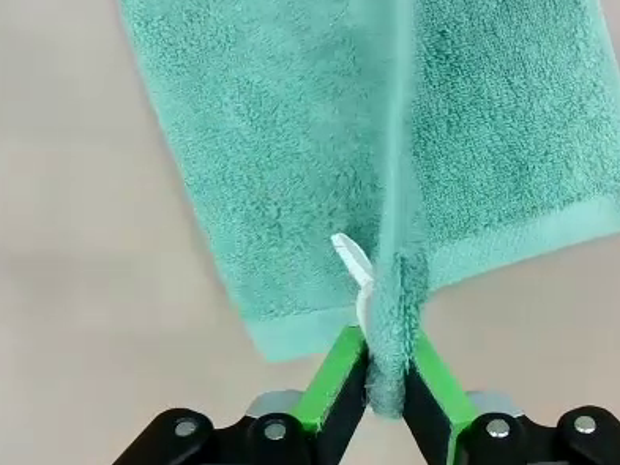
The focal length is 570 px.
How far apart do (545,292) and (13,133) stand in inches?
10.36

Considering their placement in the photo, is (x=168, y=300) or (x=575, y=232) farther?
(x=168, y=300)

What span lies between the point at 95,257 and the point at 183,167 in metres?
0.068

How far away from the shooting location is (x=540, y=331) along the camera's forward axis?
24.7 cm

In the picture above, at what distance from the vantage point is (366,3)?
0.213 meters

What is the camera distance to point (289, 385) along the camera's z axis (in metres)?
0.274

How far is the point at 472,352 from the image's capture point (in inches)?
10.05

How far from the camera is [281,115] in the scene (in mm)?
232

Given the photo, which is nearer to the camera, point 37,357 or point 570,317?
point 570,317

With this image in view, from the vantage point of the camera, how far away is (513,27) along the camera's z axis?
8.14 inches

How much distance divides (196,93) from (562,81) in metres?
0.152

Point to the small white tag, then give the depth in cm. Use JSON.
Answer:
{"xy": [352, 264], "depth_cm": 23.9}

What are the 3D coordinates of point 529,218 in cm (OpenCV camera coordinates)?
(9.3, -0.6, 23.0)

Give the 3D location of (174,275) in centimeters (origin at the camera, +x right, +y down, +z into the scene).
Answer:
(-6.4, 2.0, 26.4)

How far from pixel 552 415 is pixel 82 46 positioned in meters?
0.287

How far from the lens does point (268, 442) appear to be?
105 mm

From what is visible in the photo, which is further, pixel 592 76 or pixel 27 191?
pixel 27 191

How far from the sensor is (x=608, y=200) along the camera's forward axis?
0.733 ft
